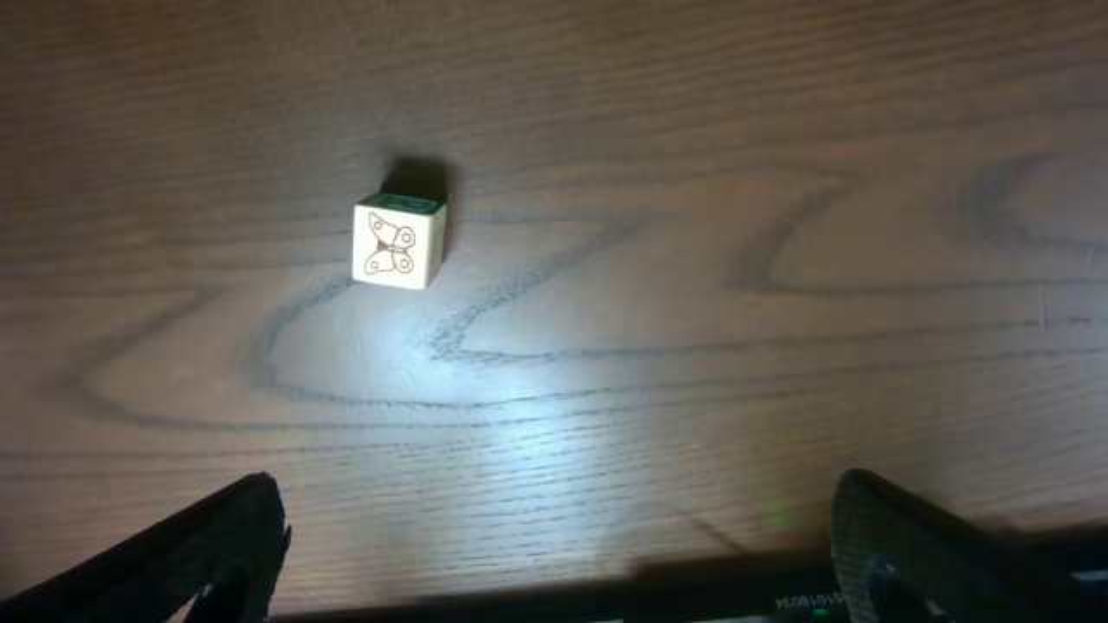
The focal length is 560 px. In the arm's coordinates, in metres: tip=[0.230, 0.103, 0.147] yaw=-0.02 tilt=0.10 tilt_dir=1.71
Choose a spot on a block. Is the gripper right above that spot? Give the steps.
Block: at (399, 222)
Where the gripper would land: (556, 268)
Offset right in the picture ≈ -0.060 m
Offset up in the picture ≈ 0.026 m
Picture right, in the arm's axes = (cos(yaw), sin(yaw)) = (cos(-0.02), sin(-0.02)) = (1.000, -0.020)
Picture up, in the arm's axes = (-sin(yaw), cos(yaw)) = (0.020, 1.000)
Move = offset right × picture right + offset up × picture up = -0.060 × (1.000, -0.020) + 0.026 × (0.020, 1.000) = (-0.059, 0.027) m
Goal = tip + move = (0.230, 0.103) + (-0.059, 0.027) = (0.171, 0.130) m
Length of the move = √((-0.059)² + 0.027²) = 0.065 m
Lined up (within 0.02 m)? 0.065 ≥ 0.02, so no
